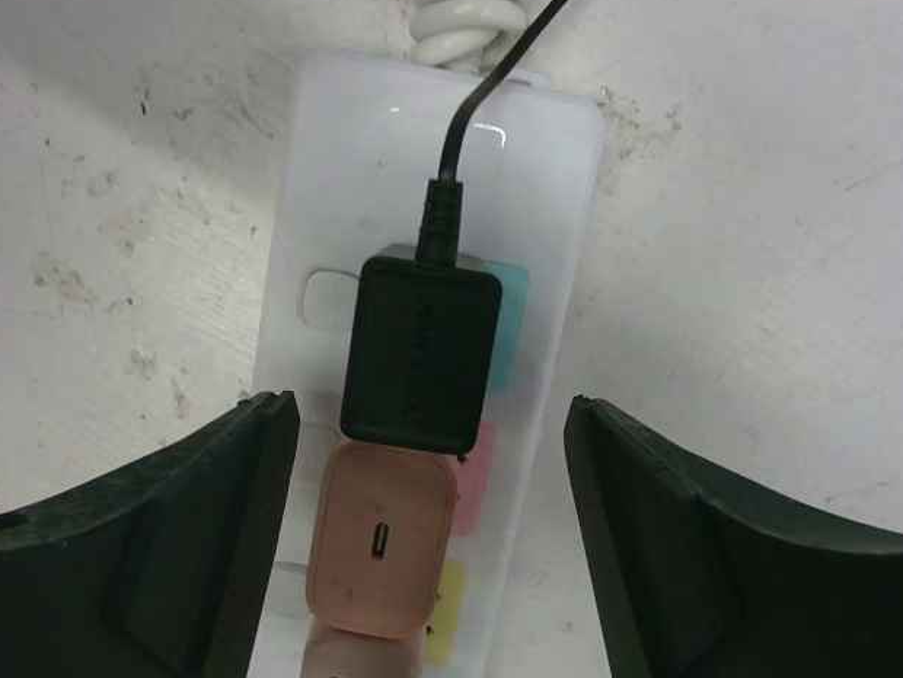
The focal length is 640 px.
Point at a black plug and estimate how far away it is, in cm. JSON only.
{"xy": [426, 299], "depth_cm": 11.6}
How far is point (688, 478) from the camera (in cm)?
9.1
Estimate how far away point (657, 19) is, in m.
0.18
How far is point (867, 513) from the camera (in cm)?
20.6
